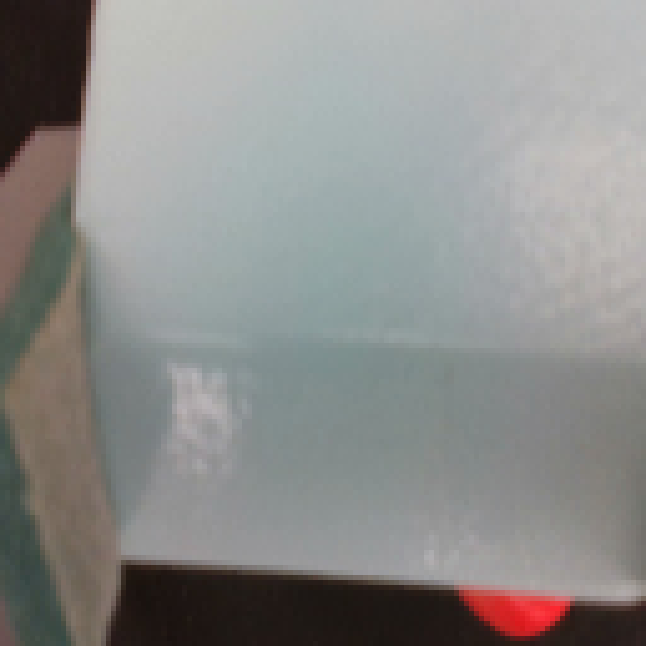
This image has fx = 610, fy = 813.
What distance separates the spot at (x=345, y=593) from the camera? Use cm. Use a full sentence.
The z-distance from the camera to the spot at (x=345, y=593) is 24.7 cm.
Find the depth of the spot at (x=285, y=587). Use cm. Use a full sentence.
From the lens, the spot at (x=285, y=587) is about 24.6 cm away.
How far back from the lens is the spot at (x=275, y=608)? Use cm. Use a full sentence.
The spot at (x=275, y=608) lies at roughly 24.8 cm from the camera.
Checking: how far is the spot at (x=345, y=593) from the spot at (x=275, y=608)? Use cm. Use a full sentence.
A straight line from the spot at (x=345, y=593) to the spot at (x=275, y=608) would be 2.9 cm long.
